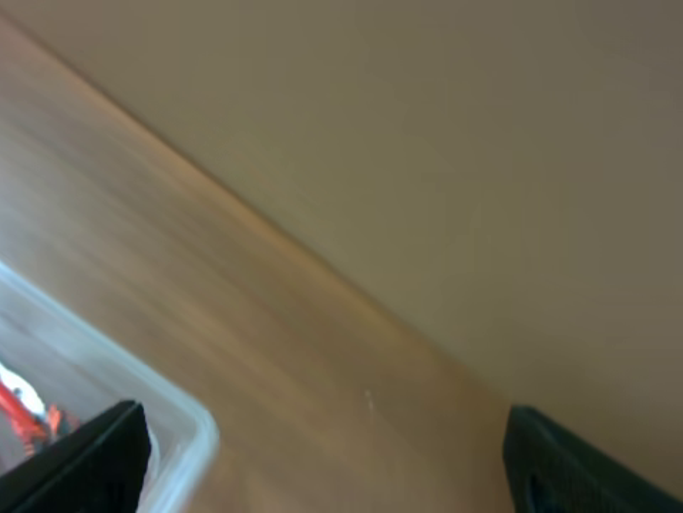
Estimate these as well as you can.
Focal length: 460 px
Point [483, 111] is how far from the camera?
Answer:
About 35.9 cm.
Point [104, 449] is how far from the camera?
Answer:
About 7.5 cm.
Point [542, 89] is how far from the camera?
Answer:
About 32.8 cm.
Point [160, 123] is how far from the camera?
Answer:
About 53.9 cm.
Point [639, 443] is how far from the camera?
Answer:
About 54.2 cm.
Point [329, 53] is how far from the camera?
Answer:
About 38.2 cm.
Is point [420, 227] less than 30 cm out from the lens?
Answer:
No.
